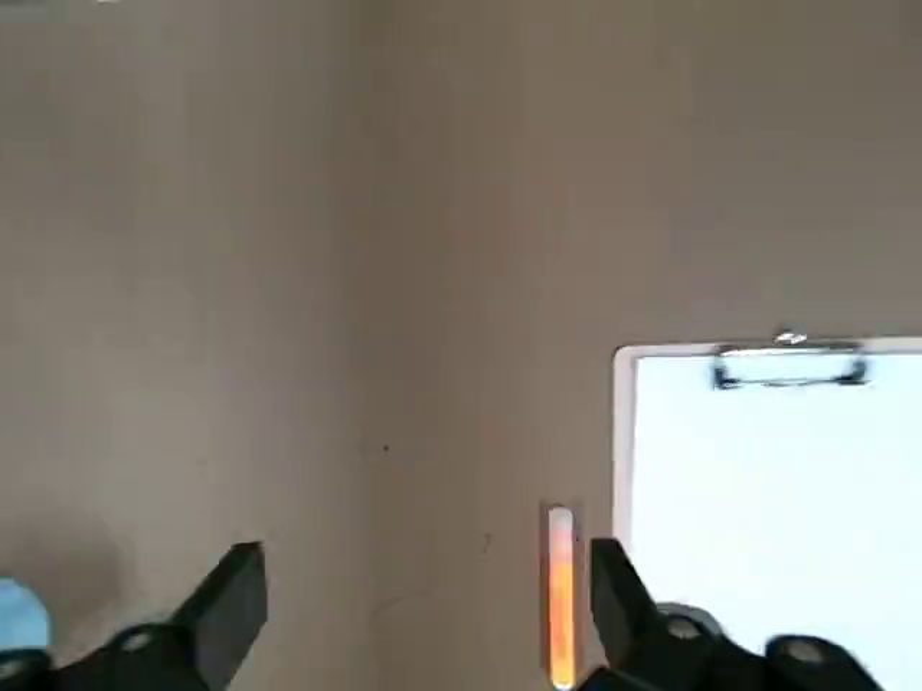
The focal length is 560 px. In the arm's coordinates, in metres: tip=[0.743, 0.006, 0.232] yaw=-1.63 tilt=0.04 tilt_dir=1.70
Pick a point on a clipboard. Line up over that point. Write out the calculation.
Clipboard: pixel (767, 511)
Spot straight below the gripper: (463, 387)
Offset right in the image ≈ 0.210 m
Offset up in the image ≈ -0.089 m
Image right, in the arm's axes = (cos(yaw), sin(yaw)) = (cos(-1.63), sin(-1.63)) = (-0.059, -0.998)
Image up, in the arm's axes = (-sin(yaw), cos(yaw)) = (0.998, -0.059)
Move = offset right × image right + offset up × image up = 0.210 × (-0.059, -0.998) + (-0.089) × (0.998, -0.059) = (-0.101, -0.204) m
Target = tip + move = (0.743, 0.006) + (-0.101, -0.204) = (0.642, -0.198) m
Length of the move = √((-0.101)² + (-0.204)²) = 0.228 m
Lined up before moving (within 0.02 m)? 0.228 ≥ 0.02, so no
